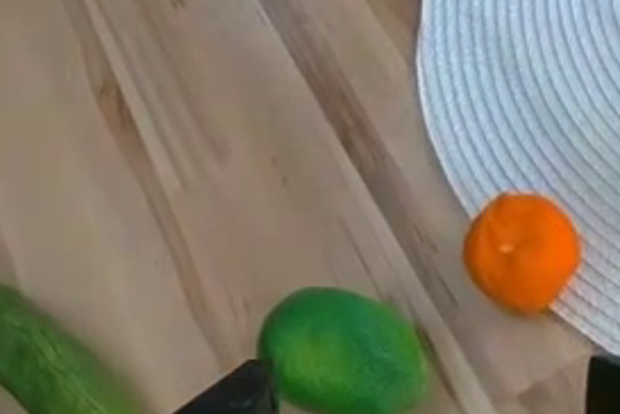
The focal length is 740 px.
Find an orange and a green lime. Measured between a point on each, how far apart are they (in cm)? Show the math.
Orange: at (518, 253), depth ≈ 26.2 cm
Green lime: at (344, 355), depth ≈ 26.1 cm
Difference in the image plane ≈ 7.2 cm
Depth difference = 26.2 - 26.1 = 0.1 cm
Total distance = √(difference in the image plane² + depth difference²) = √(7.2² + 0.1²) = 7.2 cm
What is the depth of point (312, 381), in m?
0.264
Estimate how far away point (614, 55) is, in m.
0.301
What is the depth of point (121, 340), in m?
0.348
